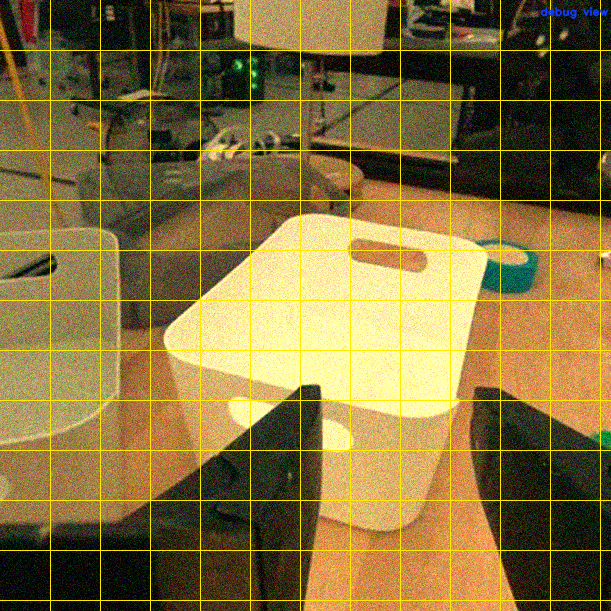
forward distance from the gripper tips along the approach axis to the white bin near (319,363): 249 mm.
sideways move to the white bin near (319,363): Left: 25 mm.
